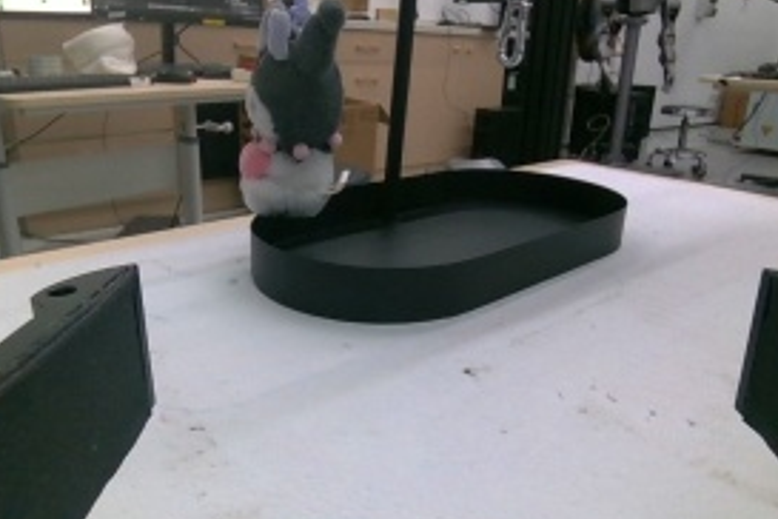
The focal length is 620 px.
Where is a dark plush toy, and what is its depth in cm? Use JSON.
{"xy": [294, 92], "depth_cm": 33.6}
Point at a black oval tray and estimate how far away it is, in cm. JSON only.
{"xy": [420, 246], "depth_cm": 42.1}
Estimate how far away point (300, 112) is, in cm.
34.3
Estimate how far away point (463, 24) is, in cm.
324.6
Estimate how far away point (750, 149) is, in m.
4.099
